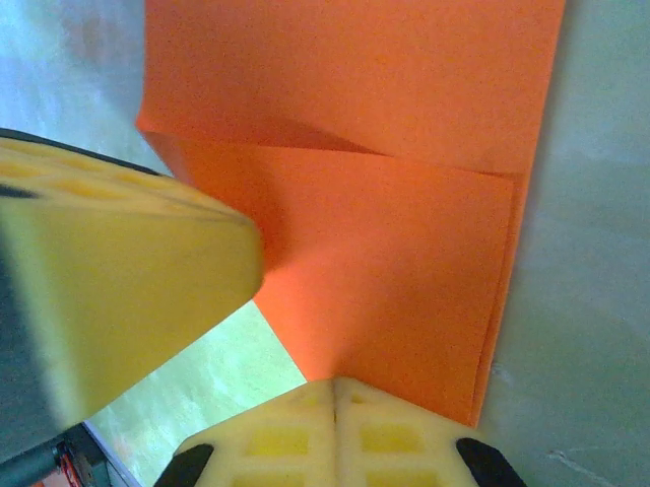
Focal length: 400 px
Question: How far away does the spot at pixel (352, 247) sit from the point where this was shot?
A) 140 mm B) 80 mm
Answer: B

Question: How far away does the spot at pixel (220, 229) sit from the point where this was shot?
A) 37 mm B) 70 mm
Answer: B

Question: How far away does the spot at pixel (416, 311) sit from the point where this was shot?
A) 112 mm B) 74 mm C) 32 mm D) 49 mm
Answer: B

Question: How far away does the spot at pixel (228, 108) sit from the point where this was shot?
A) 52 mm B) 95 mm
Answer: B

Question: How far away does the spot at pixel (470, 256) sit from the point where this was shot?
A) 64 mm B) 120 mm
Answer: A

Question: How far away does the spot at pixel (349, 113) sit from the point where this was shot?
A) 73 mm B) 45 mm C) 28 mm
Answer: A

Question: What distance separates the spot at pixel (512, 388) from the camera?
A) 66 mm B) 19 mm C) 35 mm D) 122 mm
Answer: A

